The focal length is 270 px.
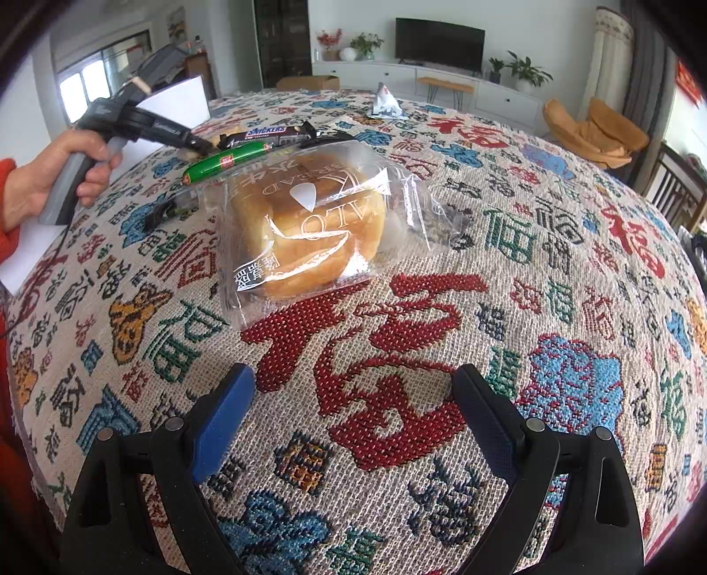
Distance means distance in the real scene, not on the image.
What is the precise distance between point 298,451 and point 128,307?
0.144 metres

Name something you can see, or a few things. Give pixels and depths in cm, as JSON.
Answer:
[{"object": "green sausage", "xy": [230, 159], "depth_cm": 22.5}, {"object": "bagged square bread", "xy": [309, 230], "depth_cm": 11.2}]

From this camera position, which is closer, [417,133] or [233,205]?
[233,205]

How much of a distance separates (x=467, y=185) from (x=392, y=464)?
0.223 metres

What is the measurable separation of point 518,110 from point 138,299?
9.125 ft

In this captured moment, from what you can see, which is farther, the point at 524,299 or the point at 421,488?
the point at 524,299

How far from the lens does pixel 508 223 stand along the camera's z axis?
0.170 m

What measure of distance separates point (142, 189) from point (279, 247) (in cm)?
29.0

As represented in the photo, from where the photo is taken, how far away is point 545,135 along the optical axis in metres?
1.684

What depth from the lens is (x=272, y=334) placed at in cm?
12.9

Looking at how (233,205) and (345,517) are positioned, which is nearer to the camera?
(345,517)

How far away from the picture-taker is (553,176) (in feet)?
0.801

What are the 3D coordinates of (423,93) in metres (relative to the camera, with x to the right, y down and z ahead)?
(0.702, -1.888, 2.009)

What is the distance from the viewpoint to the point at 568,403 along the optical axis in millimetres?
97

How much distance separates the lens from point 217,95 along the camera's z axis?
9.779 ft

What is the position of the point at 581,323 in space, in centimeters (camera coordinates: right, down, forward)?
(14.5, 1.9, 12.4)

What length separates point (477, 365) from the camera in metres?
0.116

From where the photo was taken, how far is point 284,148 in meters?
0.236
